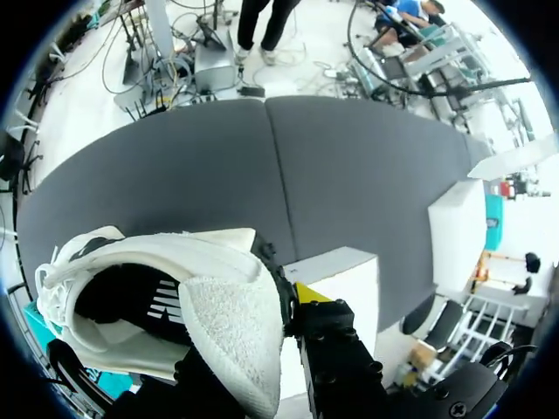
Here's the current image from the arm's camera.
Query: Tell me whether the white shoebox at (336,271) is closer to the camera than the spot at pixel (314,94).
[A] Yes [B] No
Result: A
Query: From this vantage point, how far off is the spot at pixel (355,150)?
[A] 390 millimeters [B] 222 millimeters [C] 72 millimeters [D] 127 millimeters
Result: A
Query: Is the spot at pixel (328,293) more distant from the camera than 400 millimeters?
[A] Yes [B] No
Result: B
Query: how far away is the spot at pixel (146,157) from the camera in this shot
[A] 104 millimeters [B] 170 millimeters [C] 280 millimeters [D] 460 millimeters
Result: C
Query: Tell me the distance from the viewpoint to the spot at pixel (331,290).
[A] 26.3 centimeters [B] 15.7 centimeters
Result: A
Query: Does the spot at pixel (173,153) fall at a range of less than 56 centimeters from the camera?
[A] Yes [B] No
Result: A
